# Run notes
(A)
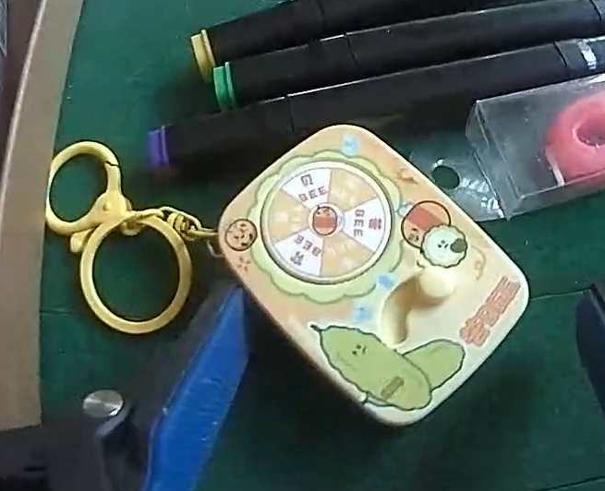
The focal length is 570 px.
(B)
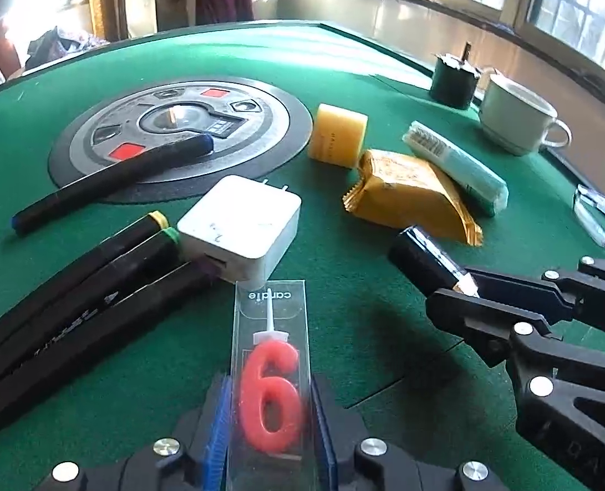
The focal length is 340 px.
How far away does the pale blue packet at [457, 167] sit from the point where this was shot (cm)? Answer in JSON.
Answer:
{"result_cm": 19.6}
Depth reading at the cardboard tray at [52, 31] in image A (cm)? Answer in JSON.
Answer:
{"result_cm": 14.0}
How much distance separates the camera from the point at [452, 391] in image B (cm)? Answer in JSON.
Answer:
{"result_cm": 13.3}
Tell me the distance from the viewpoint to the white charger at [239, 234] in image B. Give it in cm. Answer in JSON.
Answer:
{"result_cm": 14.9}
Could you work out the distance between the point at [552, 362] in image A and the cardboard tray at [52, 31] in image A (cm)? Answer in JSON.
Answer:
{"result_cm": 15.6}
